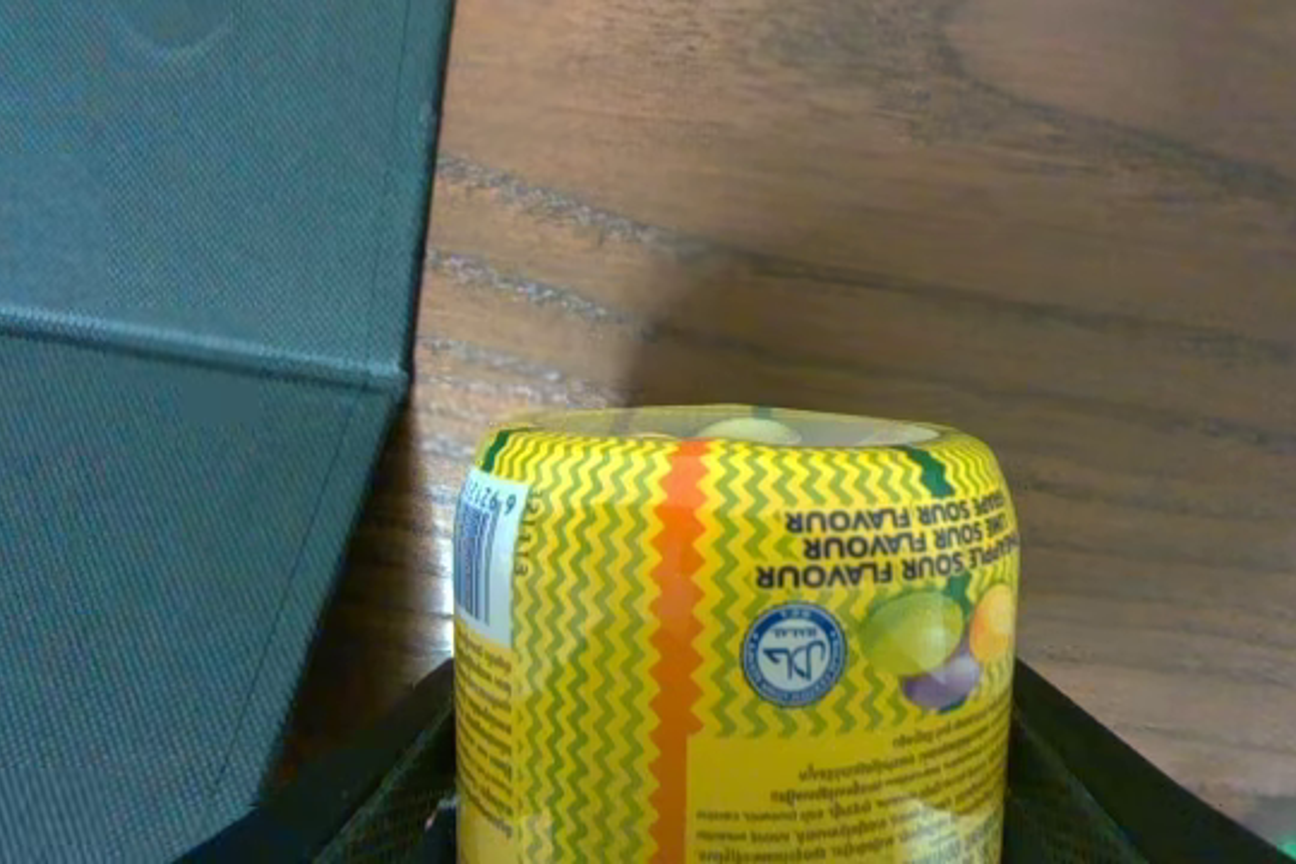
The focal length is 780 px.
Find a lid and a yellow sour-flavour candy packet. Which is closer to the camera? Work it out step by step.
Lid: pixel (171, 361), depth ≈ 10.8 cm
Yellow sour-flavour candy packet: pixel (733, 634), depth ≈ 6.0 cm
Depths: 6.0 < 10.8
Closer to the camera: yellow sour-flavour candy packet
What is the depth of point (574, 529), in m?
0.06
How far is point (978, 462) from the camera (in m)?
0.07
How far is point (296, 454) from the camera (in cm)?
10.5
